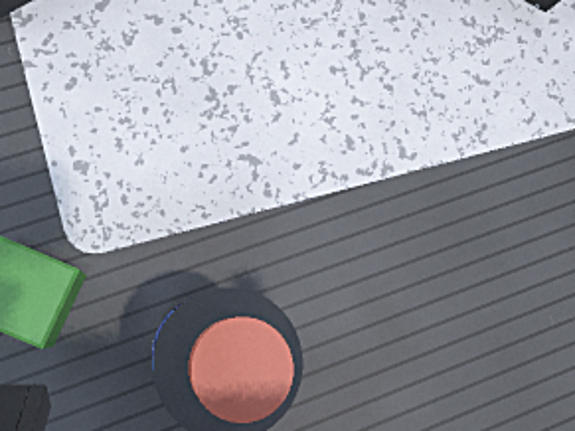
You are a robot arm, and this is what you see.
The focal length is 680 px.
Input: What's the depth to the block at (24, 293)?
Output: 10.2 in
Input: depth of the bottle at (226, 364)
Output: 7.7 in
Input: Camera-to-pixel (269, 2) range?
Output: 13.2 in
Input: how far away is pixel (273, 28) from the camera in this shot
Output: 13.2 in
